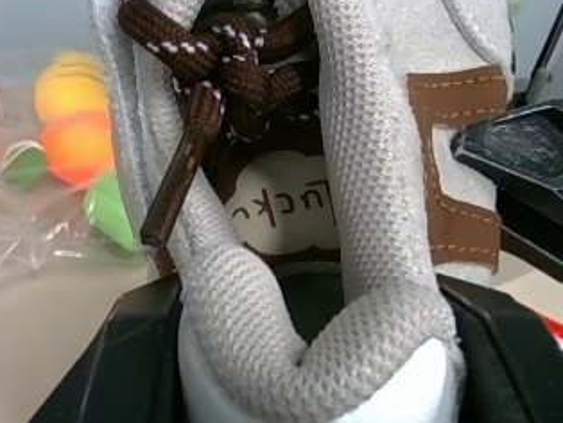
Give the depth of the spot at (544, 162) relative to the camera. Don't use digits.
twelve centimetres
Which is at a greater distance from the camera, the spot at (400, 219) or the spot at (479, 217)?
the spot at (479, 217)
Measure the straight-line distance from the spot at (450, 289) to the spot at (235, 395). Don't use digits.
four centimetres
